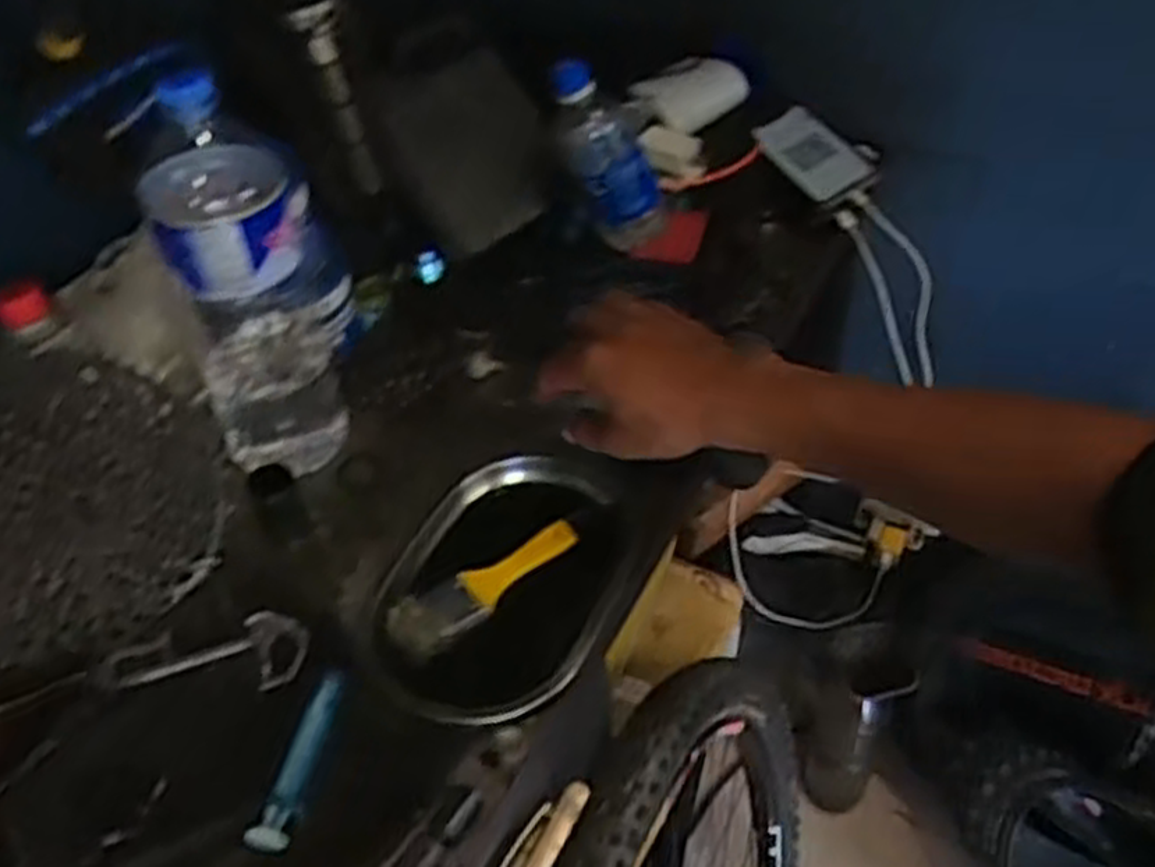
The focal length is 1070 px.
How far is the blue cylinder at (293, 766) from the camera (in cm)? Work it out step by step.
Edge pixels: (344, 675), (256, 853)
Actual span across the line of sight ≈ 11.9 cm
Span in the image = √((344 - 256)² + (853 - 675)²) = 199 px
Distance from the camera = focal length × actual span / span in the image = 1070 × 11.9 / 199 = 64.0 cm
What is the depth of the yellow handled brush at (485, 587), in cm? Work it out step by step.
Edge pixels: (386, 634), (579, 537)
Actual span across the line of sight ≈ 14.9 cm
Span in the image = √((579 - 386)² + (634 - 537)²) = 216 px
Distance from the camera = focal length × actual span / span in the image = 1070 × 14.9 / 216 = 73.8 cm
